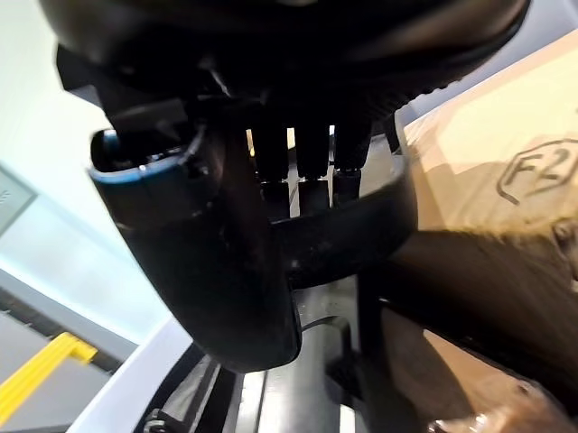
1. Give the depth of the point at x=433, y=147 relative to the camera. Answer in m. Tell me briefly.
Measured from the camera, the point at x=433, y=147 is 0.148 metres away.
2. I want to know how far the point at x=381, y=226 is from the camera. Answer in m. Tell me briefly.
The distance between the lens and the point at x=381, y=226 is 0.088 metres.
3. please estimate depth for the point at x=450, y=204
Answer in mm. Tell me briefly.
The distance from the camera to the point at x=450, y=204 is 102 millimetres.
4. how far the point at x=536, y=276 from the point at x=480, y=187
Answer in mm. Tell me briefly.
The distance separating the point at x=536, y=276 and the point at x=480, y=187 is roughly 36 millimetres.
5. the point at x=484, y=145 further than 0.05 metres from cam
yes
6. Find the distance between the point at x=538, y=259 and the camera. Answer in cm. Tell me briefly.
Looking through the camera, the point at x=538, y=259 is about 7.0 centimetres away.
